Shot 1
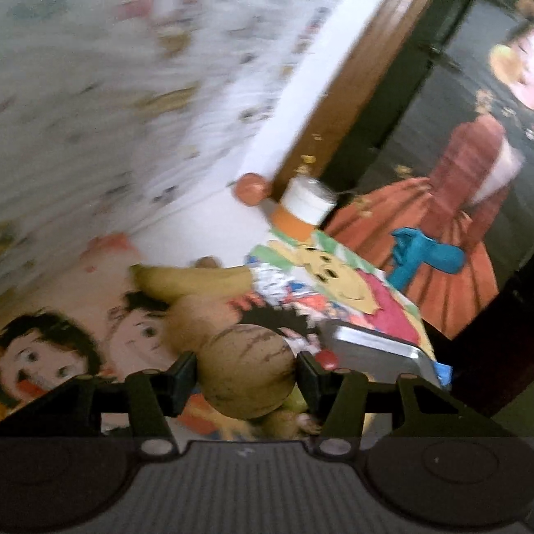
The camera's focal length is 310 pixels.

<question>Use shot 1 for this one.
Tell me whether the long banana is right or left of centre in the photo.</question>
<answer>Left.</answer>
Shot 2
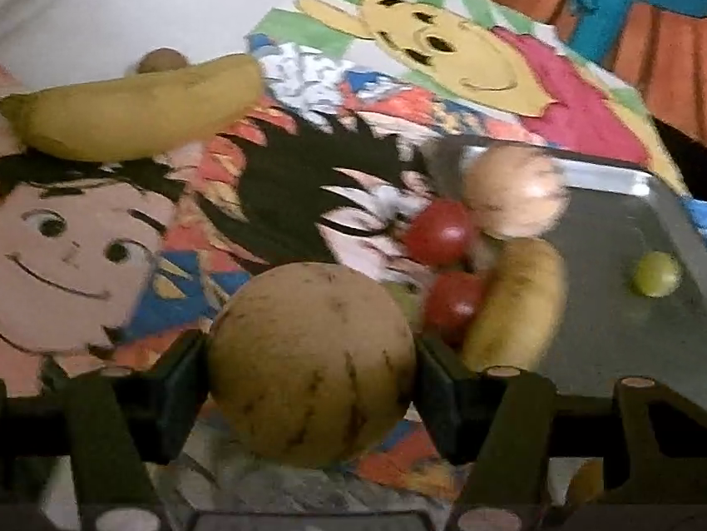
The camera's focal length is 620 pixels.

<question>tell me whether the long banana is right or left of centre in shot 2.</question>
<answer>Left.</answer>
